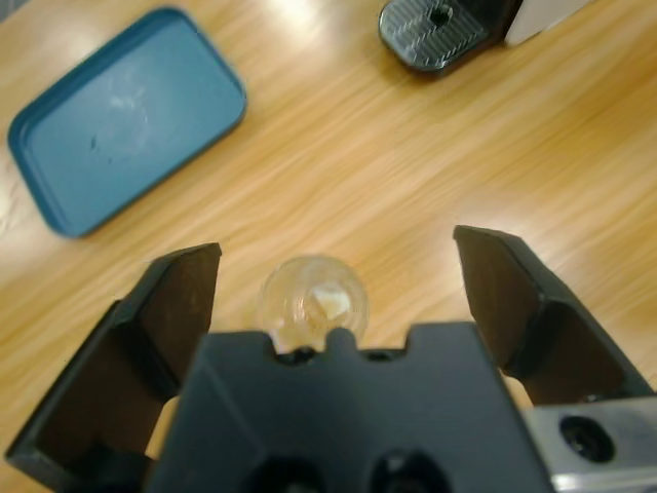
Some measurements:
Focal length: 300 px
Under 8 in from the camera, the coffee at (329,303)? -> nope
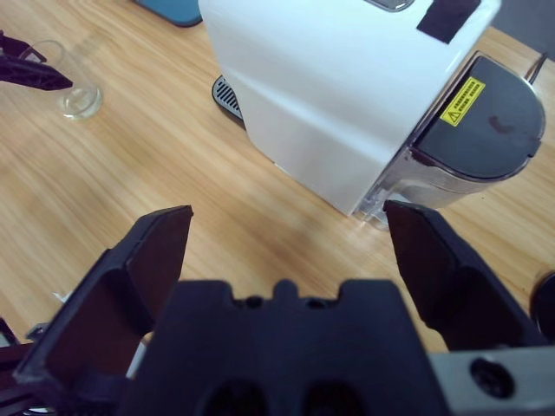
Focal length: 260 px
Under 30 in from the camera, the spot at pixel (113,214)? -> yep
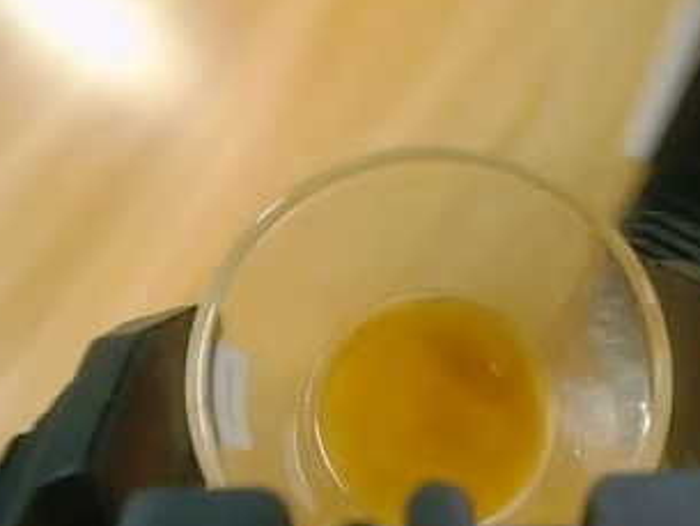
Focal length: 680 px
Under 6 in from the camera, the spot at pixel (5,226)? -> nope
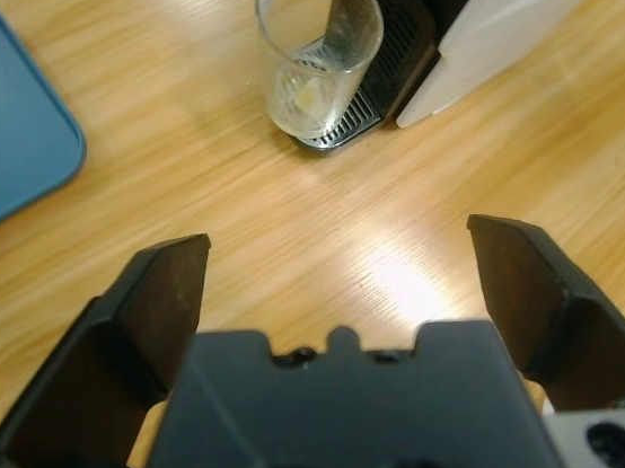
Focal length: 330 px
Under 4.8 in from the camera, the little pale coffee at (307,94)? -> nope
